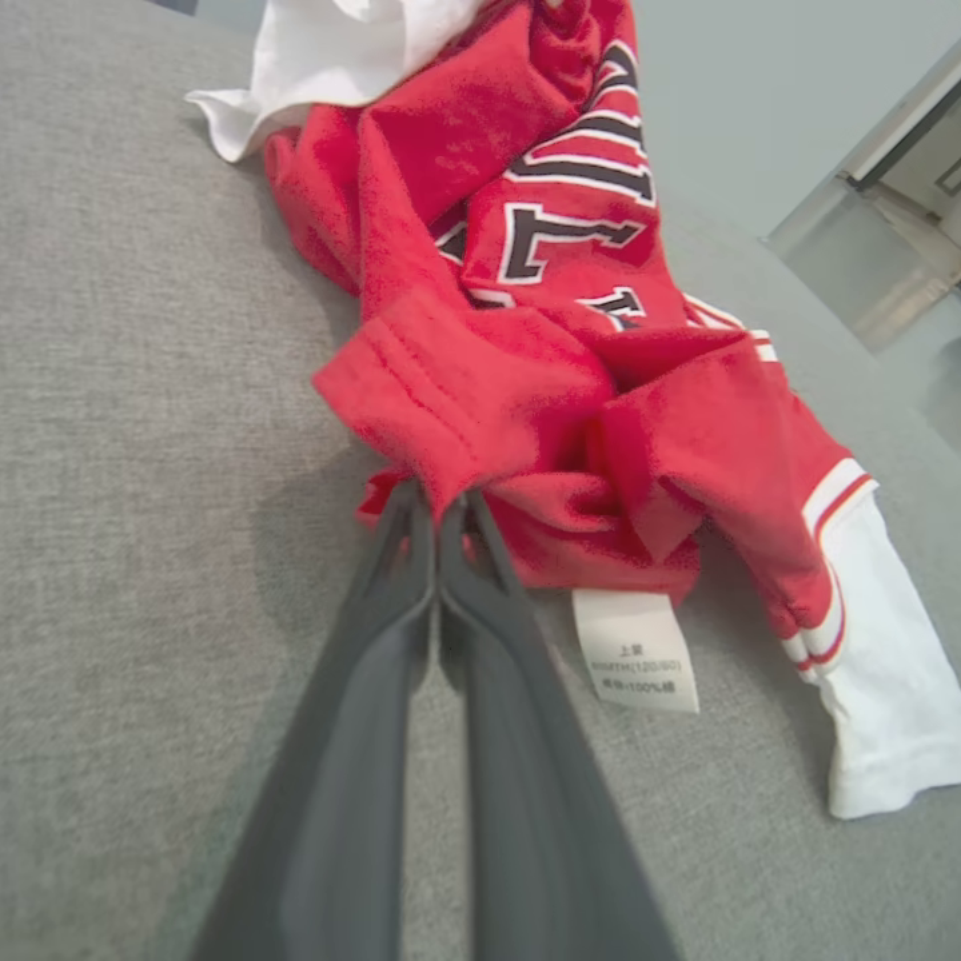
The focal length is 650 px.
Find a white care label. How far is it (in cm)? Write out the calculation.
Position in the image: (634, 650)
Opposite edges: (623, 592), (646, 708)
Apparent span = sqrt((646 - 623)^2 + (708 - 592)^2) = 118 px
Physical span: about 2.9 cm
Depth = focal length * physical span / apparent span = 650 * 2.9 / 118 = 16.0 cm
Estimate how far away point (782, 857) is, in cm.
17.1
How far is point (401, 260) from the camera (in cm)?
15.8
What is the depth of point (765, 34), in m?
0.826
